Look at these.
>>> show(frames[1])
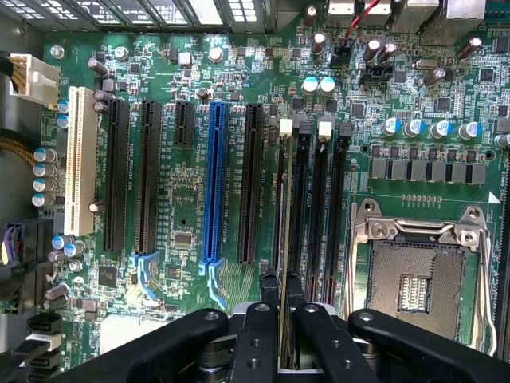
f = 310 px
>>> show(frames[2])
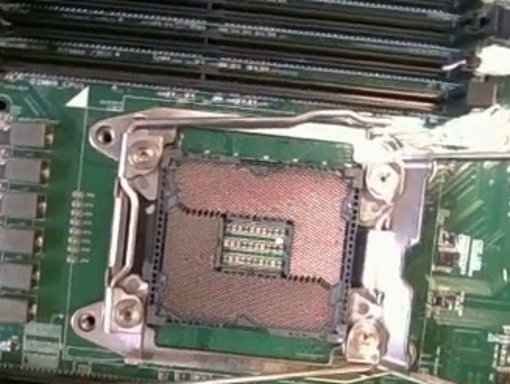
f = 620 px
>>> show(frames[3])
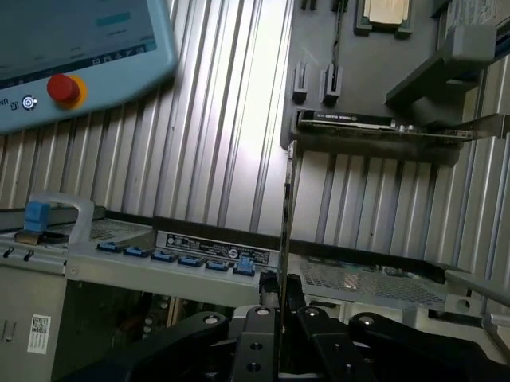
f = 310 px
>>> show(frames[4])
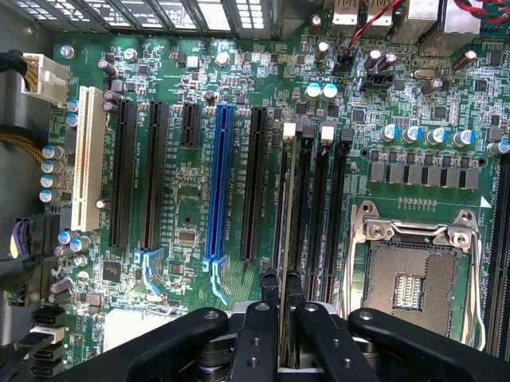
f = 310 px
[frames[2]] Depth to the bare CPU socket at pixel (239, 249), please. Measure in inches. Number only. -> 7.2
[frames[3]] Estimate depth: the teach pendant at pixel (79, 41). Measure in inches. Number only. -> 13.7
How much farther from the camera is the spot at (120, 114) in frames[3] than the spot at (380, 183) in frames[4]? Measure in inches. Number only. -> 7.7
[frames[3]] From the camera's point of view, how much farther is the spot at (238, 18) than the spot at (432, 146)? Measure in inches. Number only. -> 2.0
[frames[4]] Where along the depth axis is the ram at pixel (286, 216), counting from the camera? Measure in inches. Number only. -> 7.3
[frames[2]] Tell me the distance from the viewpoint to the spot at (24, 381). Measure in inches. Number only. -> 6.8
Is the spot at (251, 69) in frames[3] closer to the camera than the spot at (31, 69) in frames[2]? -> No.
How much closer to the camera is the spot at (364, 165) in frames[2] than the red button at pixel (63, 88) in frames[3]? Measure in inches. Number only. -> 5.6
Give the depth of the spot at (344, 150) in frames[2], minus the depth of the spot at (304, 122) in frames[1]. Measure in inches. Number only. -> 1.0
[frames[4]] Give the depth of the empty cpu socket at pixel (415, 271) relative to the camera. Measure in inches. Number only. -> 7.1
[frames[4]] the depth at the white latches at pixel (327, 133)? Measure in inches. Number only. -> 6.6
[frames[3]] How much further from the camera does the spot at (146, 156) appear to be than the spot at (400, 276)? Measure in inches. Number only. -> 2.4
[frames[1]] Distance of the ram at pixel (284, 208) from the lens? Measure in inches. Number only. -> 7.1
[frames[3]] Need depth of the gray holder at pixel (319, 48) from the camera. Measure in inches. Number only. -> 14.3
